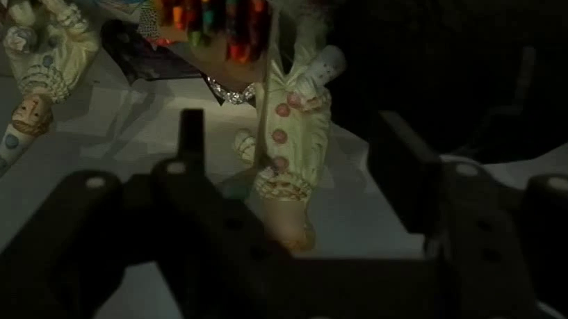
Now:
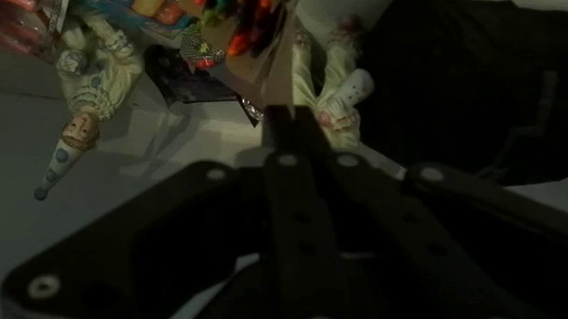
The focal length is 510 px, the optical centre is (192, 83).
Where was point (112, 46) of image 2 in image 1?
[65, 22]
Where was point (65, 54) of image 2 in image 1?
[12, 31]
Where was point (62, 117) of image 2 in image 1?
[15, 97]
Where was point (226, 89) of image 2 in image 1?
[190, 66]
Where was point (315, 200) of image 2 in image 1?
on the gripper
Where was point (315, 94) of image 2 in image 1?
[284, 73]
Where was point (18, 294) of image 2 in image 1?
on the gripper
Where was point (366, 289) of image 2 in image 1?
on the gripper
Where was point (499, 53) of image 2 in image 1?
[477, 29]
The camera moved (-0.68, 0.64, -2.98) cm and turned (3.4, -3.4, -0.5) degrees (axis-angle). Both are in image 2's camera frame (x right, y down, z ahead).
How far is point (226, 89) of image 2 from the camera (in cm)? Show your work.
In image 1: (190, 66)
Lens distortion: small
With the camera's turn undone = (190, 66) rotated by (-3.4, 3.4, 0.5) degrees = (220, 96)
Disparity in y = 96 - 89 = 7 px, too small to triangulate
Depth ~ 52.1 cm
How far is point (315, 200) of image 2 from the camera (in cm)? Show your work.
In image 1: it moves with the camera, so can't triangulate
Depth ~ 10.3 cm
